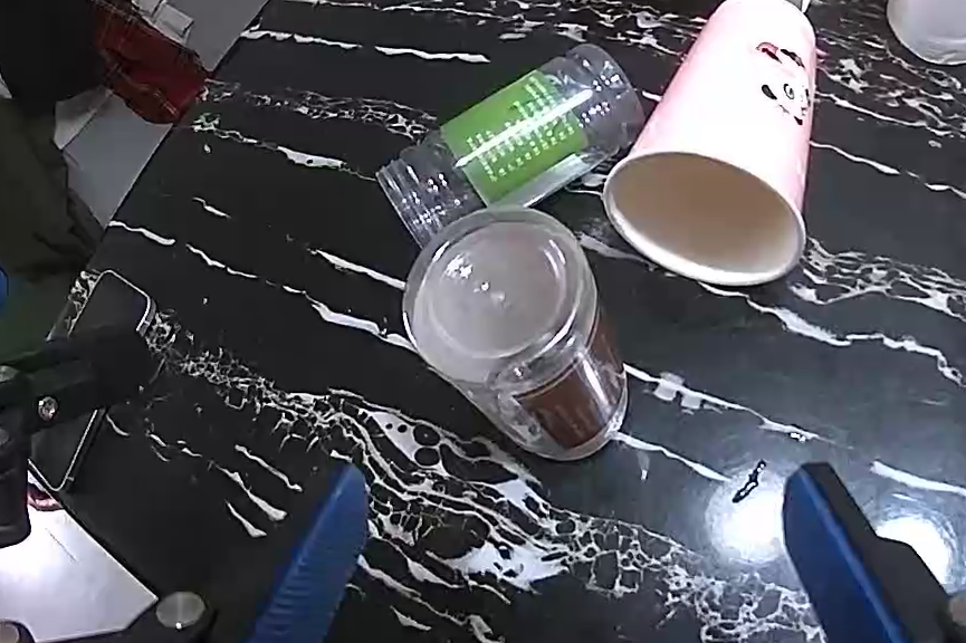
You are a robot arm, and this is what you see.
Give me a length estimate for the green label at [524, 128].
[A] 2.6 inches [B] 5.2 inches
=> [A] 2.6 inches
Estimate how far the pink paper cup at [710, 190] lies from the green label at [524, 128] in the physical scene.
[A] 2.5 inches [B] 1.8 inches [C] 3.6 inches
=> [C] 3.6 inches
